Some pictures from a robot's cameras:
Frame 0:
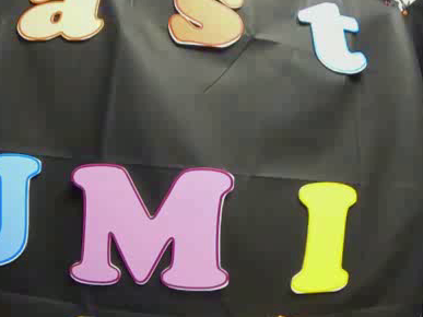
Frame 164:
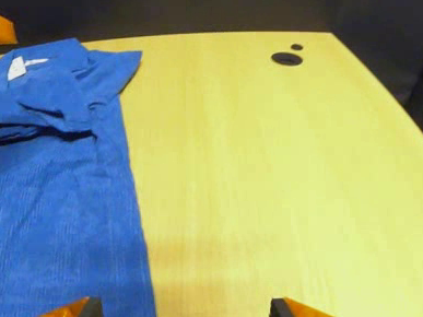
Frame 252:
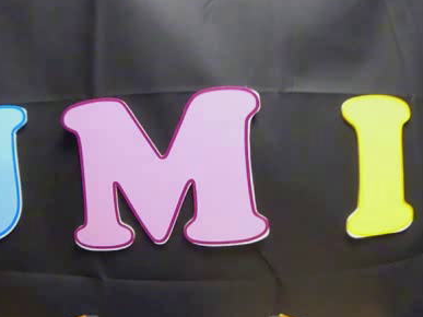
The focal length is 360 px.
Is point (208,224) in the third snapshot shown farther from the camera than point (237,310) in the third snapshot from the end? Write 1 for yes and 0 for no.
0
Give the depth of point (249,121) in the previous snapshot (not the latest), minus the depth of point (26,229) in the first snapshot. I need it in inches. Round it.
-10
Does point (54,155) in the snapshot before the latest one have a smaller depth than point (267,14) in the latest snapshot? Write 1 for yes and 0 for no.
1
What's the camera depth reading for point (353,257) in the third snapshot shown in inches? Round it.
25
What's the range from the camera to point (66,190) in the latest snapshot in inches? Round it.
24
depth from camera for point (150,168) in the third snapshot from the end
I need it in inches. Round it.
30
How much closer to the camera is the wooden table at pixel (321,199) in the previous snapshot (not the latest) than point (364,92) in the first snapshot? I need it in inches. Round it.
25
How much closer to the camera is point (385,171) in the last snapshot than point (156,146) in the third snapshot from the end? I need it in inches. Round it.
6
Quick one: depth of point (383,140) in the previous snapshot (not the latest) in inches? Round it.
16
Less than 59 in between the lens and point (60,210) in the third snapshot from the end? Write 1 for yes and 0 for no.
1
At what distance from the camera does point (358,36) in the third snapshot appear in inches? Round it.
27
